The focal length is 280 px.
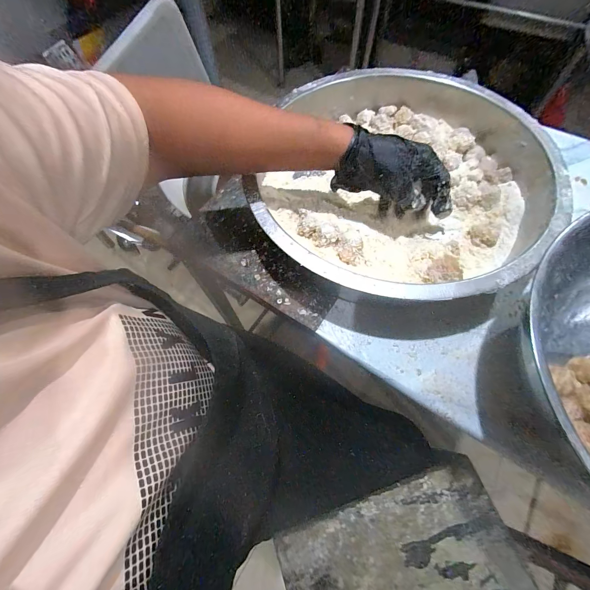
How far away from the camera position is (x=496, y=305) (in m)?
0.341

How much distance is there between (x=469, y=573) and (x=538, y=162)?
513mm

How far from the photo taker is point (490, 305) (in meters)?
0.342

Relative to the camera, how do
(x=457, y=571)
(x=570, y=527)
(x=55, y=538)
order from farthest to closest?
(x=570, y=527)
(x=457, y=571)
(x=55, y=538)

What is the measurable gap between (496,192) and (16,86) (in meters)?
0.481

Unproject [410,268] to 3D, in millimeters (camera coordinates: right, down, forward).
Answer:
(136, -32, 331)

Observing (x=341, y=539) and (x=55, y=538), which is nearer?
(x=55, y=538)

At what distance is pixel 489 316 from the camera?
33.8 cm

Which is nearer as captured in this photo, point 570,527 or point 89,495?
point 89,495

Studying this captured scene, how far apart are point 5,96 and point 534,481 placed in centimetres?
149.9

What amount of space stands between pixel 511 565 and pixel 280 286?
0.453m

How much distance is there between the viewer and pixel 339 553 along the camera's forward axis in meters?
0.361

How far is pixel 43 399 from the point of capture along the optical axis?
0.136 meters

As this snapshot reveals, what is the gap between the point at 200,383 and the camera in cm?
20.4

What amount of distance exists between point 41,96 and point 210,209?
25.1cm

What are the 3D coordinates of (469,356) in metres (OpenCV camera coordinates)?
(0.197, 0.069, 0.318)

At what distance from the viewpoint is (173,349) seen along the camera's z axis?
0.645 feet

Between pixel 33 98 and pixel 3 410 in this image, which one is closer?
pixel 3 410

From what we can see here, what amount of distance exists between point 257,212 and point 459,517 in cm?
47.1

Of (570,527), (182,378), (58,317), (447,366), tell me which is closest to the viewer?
(58,317)

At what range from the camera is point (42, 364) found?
0.443 ft

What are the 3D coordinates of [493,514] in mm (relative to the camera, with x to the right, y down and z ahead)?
(265, 294, 377)

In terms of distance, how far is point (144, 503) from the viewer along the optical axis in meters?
0.147
